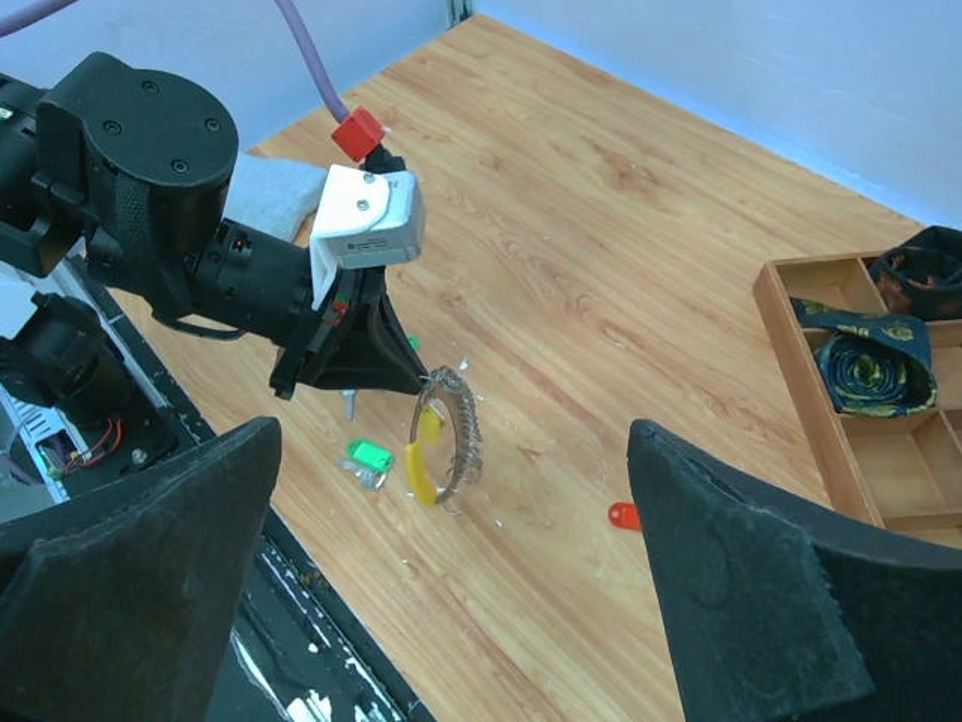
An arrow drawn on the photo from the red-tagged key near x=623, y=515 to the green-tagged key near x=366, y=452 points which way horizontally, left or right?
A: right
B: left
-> B
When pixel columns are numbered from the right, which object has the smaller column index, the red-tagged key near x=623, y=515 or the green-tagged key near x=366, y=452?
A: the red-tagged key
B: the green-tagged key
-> A
